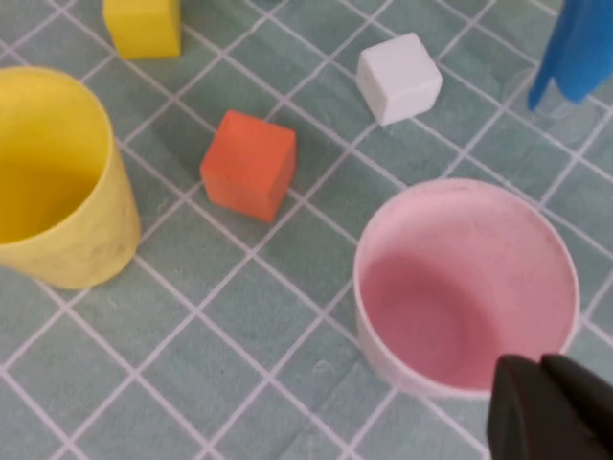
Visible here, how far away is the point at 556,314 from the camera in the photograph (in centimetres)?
21.2

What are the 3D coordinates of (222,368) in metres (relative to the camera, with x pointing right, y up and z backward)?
(-0.037, -0.063, -0.278)

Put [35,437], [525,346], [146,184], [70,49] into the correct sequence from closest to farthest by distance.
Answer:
[525,346], [35,437], [146,184], [70,49]

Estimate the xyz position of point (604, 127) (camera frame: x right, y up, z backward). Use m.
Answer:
(0.179, 0.064, -0.341)

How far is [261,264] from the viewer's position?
0.982 feet

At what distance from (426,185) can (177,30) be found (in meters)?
0.199

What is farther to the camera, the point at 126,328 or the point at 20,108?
the point at 126,328

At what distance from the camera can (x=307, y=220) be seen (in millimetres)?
310

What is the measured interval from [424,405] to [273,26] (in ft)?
0.789

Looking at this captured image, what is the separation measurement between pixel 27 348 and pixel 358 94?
225 mm

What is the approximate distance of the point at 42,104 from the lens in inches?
9.70

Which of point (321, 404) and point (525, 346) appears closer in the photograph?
point (525, 346)

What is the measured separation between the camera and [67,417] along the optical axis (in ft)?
0.880

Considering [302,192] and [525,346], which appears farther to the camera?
[302,192]

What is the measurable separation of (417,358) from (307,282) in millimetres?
65

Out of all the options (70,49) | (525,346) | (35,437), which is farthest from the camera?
(70,49)

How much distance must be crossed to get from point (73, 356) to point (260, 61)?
7.78 inches

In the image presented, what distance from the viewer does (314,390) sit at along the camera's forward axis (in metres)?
0.275

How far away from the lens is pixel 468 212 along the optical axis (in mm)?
236

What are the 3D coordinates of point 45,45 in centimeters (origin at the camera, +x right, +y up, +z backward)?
(-15.2, 11.5, -35.0)

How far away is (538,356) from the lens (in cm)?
21.0

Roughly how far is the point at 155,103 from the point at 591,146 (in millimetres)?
252

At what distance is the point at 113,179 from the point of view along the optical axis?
0.749 feet
